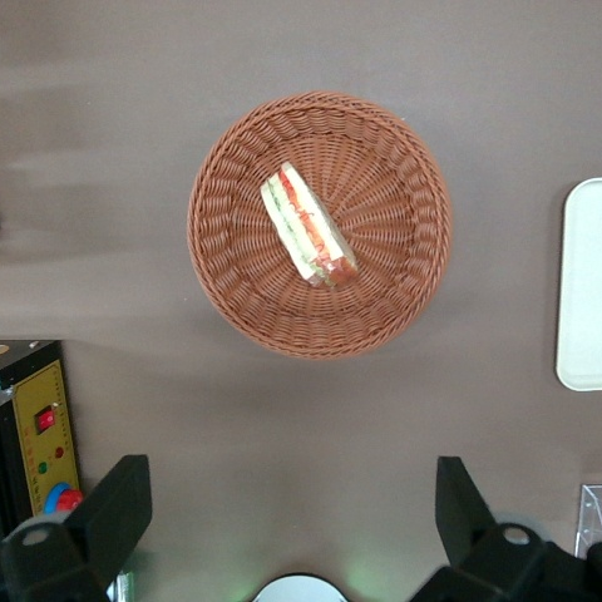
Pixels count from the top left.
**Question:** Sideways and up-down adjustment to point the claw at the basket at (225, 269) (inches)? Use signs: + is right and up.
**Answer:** [-4.5, 1.1]

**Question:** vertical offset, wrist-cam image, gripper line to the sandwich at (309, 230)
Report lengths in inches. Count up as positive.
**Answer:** 2.9

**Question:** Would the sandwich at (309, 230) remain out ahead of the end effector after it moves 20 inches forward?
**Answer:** no

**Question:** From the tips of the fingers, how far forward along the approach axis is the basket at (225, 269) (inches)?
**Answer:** 16.8

